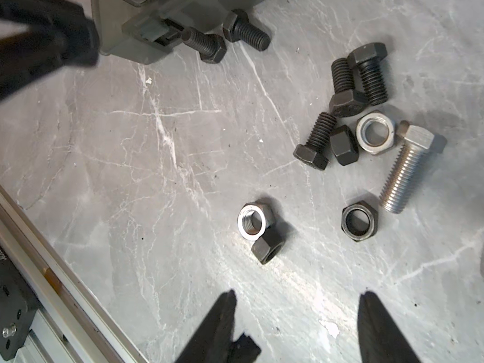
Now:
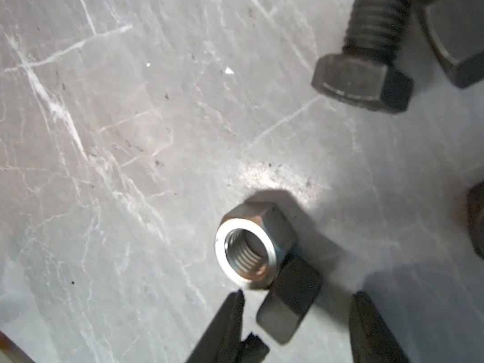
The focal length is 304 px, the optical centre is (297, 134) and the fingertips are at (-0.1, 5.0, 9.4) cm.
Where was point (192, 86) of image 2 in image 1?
[243, 143]
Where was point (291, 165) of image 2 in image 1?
[279, 187]
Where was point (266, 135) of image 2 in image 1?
[271, 171]
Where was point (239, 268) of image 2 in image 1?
[247, 229]
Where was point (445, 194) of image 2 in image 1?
[338, 208]
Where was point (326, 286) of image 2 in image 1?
[285, 247]
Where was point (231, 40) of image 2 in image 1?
[265, 128]
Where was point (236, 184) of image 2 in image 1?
[253, 192]
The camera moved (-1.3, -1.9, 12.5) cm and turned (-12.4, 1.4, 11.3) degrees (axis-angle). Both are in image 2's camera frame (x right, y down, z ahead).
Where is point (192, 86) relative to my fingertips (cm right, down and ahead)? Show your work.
In image 1: (243, 143)
Lens distortion: small
Without the rotation = (243, 143) rotated by (12.4, -1.4, -11.3) degrees = (231, 88)
Parallax in x = 231 - 192 = 39 px
Pixels from centre = 231 - 297 = -66 px
Depth = (focal length · move right - pixels from centre · move ahead) / parallax = (304 · (-1.3) - (-66) · 12.5) / 39 = (-395.2 - (-825)) / 39 = 429.8 / 39 = 11.0 cm
Right of the camera = (x - centre x) · depth / focal length = (192 - 297) · 11.0 / 304 = -3.8 cm
Down from the camera = (y - centre y) · depth / focal length = (86 - 134) · 11.0 / 304 = -1.7 cm
Offset = (right, down, depth) - fingertips = (-3.8, -1.7, 11.0) - (-0.1, 5.0, 9.4) = (-3.7, -6.7, 1.6) cm
Would closing now pinch that exact spot? no
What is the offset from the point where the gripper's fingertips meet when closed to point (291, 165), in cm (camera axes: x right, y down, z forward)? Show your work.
In image 1: (279, 187)
Lens distortion: small, but non-square pixels can throw off triangulation
Depth ≈ 9.9 cm
Right of the camera = (x - centre x) · depth / focal length = (291 - 297) · 9.9 / 304 = -0.2 cm
Down from the camera = (y - centre y) · depth / focal length = (165 - 134) · 9.9 / 304 = 1.0 cm
Offset = (right, down, depth) - fingertips = (-0.2, 1.0, 9.9) - (-0.1, 5.0, 9.4) = (-0.1, -4.0, 0.5) cm
Would closing now pinch that exact spot? no
